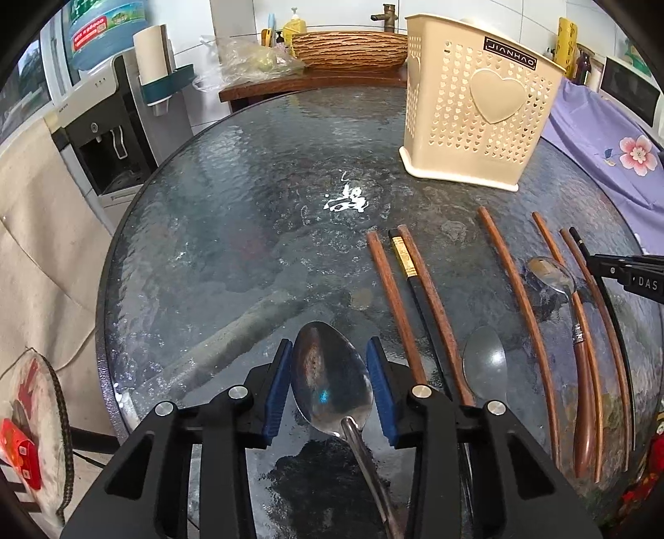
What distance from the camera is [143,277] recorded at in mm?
165

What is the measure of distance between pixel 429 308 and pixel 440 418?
0.084 m

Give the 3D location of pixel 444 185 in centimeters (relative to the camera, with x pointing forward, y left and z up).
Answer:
(21.4, -10.7, 8.9)

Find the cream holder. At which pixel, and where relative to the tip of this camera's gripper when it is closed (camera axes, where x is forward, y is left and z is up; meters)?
(473, 103), offset (0.016, -0.116, 0.177)

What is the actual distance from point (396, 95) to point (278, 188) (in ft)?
1.304

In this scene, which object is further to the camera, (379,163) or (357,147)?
(357,147)

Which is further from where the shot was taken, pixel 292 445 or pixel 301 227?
pixel 301 227

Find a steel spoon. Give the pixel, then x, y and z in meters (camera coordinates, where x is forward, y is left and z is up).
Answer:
(329, 373), at (0.104, 0.001, -0.040)

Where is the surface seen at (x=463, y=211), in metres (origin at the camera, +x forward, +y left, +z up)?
(0.192, -0.113, 0.058)

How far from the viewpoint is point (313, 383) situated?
102 mm

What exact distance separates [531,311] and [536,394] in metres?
0.055

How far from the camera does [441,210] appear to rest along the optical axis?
19.3 cm

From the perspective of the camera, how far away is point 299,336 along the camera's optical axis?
11.8cm

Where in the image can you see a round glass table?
[248, 207]

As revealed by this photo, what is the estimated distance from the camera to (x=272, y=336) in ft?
0.451

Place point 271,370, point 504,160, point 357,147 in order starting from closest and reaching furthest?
point 271,370 → point 504,160 → point 357,147

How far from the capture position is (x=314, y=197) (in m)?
0.205

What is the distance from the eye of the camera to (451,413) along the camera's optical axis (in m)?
0.063

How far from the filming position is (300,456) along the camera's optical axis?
0.328ft

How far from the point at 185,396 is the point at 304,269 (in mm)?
108
